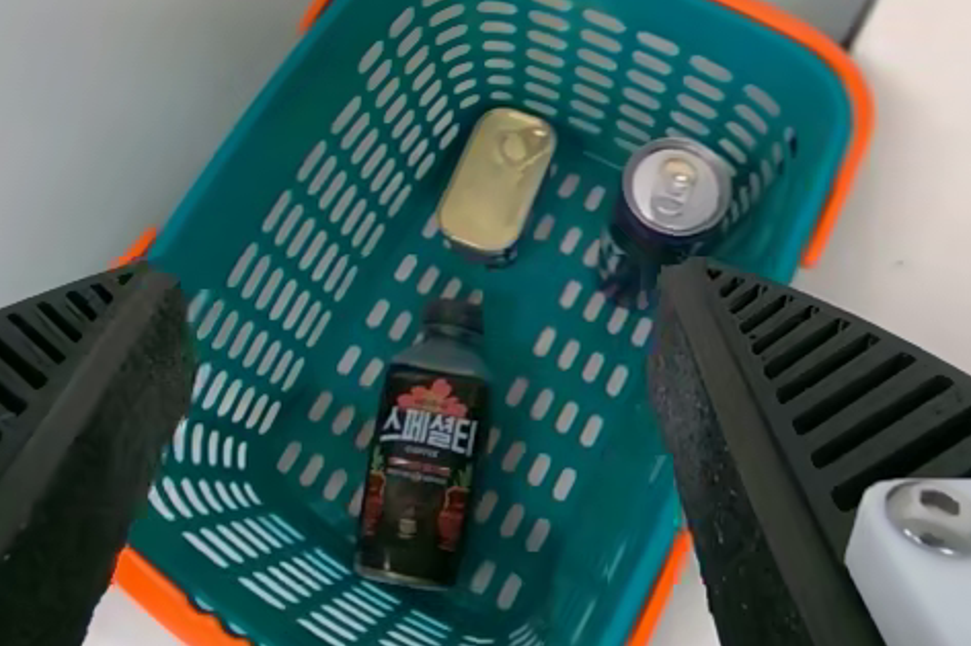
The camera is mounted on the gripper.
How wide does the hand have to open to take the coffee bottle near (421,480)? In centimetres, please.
The coffee bottle near (421,480): about 5.8 cm.
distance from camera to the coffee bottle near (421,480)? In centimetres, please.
Around 44.4 cm.
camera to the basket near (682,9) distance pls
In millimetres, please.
It's 433 mm away.
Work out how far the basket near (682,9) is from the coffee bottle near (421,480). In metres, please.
I get 0.296 m.
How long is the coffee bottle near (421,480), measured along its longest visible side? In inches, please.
I'd say 6.4 in.
